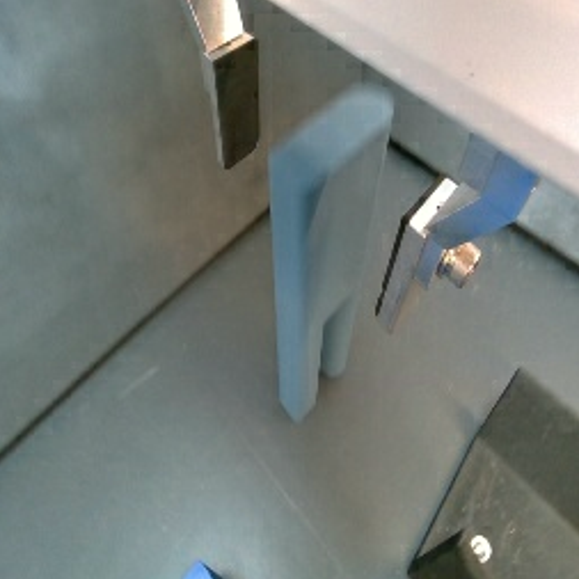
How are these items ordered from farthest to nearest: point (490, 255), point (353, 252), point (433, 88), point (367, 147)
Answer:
1. point (490, 255)
2. point (353, 252)
3. point (367, 147)
4. point (433, 88)

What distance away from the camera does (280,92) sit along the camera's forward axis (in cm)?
31.7

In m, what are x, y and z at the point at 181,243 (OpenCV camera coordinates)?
(-0.083, -0.027, 0.276)

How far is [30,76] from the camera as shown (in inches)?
8.71

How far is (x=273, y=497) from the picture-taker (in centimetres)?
21.4

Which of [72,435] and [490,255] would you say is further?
[490,255]

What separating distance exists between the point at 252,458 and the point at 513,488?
0.15 m

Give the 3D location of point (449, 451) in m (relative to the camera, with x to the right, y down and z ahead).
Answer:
(0.101, 0.077, 0.225)

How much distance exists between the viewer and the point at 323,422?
9.24 inches

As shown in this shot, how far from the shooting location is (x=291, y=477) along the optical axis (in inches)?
8.62

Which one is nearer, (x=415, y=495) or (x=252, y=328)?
(x=415, y=495)

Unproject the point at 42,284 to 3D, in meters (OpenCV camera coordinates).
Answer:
(-0.161, -0.002, 0.228)

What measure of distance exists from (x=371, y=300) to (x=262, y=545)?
150 millimetres

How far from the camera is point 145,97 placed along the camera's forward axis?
0.844ft

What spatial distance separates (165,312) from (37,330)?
8.3cm

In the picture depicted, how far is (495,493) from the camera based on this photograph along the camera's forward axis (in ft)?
0.68

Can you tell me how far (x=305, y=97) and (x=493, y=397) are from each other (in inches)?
9.52

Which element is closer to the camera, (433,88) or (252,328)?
(433,88)

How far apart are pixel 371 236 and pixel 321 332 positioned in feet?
0.47

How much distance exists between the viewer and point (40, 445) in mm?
228

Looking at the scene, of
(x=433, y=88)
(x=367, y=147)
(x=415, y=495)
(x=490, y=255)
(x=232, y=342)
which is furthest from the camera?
(x=490, y=255)

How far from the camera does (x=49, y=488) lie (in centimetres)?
21.6

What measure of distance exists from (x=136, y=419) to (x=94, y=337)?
0.05 meters
